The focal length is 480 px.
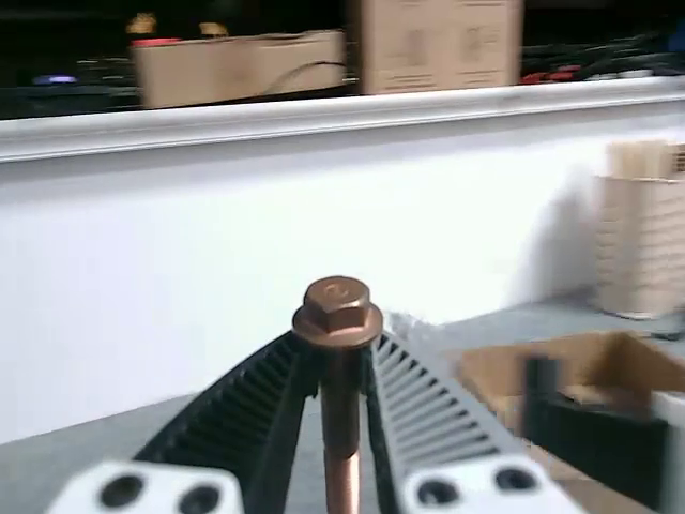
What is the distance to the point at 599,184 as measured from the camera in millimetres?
567

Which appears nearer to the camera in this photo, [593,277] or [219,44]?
[219,44]

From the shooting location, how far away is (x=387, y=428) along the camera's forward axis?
9.0 cm

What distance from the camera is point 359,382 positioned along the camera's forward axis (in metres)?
0.12

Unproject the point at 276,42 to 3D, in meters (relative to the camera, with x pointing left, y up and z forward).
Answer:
(0.061, 0.199, 0.447)

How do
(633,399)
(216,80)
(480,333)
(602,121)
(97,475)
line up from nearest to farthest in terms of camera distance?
(97,475) → (633,399) → (216,80) → (480,333) → (602,121)

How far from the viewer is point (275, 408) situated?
9.7 centimetres

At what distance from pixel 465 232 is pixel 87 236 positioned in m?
0.40

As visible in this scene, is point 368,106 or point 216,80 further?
point 368,106

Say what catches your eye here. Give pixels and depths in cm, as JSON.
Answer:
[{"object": "pale ribbed container", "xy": [641, 241], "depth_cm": 52.9}, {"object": "copper bolt", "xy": [339, 322], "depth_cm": 11.6}]

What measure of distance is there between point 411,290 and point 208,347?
233mm

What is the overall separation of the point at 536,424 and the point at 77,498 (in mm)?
171

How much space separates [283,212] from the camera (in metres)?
0.48

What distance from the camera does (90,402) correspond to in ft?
1.44

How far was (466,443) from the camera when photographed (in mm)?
84

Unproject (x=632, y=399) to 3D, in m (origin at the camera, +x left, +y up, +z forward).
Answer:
(-0.233, -0.114, 0.391)

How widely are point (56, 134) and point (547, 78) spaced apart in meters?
0.59

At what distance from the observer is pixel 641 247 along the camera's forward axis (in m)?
0.53
